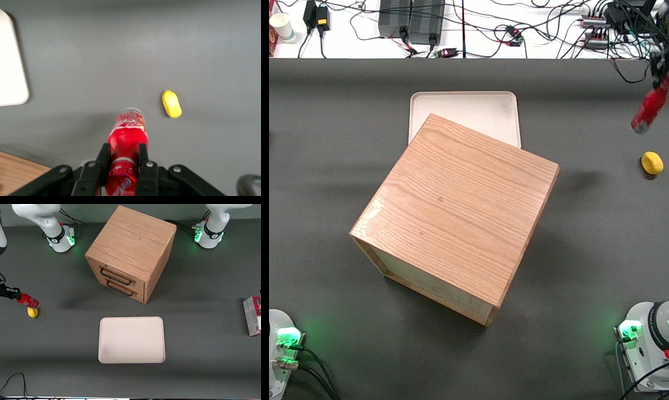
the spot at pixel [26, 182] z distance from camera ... 44.7cm
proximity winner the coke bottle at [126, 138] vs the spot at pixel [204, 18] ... the coke bottle at [126, 138]
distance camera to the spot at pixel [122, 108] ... 50.6cm
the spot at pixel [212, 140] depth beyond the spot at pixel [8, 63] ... 7.7cm
